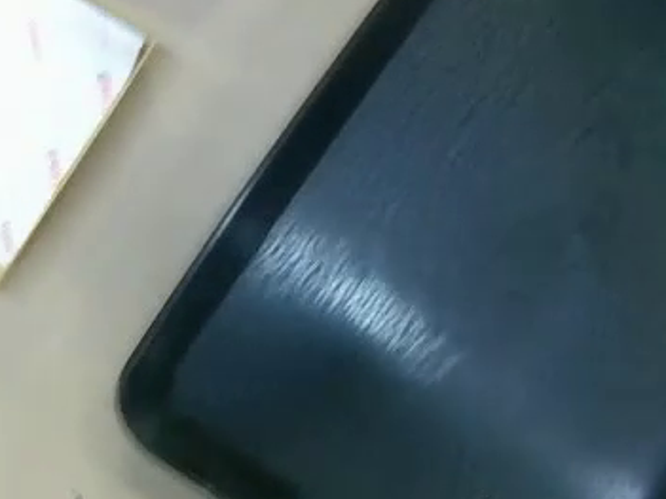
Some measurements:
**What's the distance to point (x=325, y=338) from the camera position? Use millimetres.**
314

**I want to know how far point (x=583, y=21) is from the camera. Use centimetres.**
33.0

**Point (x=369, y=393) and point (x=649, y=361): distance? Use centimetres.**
15.0

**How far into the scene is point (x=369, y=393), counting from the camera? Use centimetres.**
31.7

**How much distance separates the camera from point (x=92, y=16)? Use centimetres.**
29.5

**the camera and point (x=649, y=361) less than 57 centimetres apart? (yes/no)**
yes

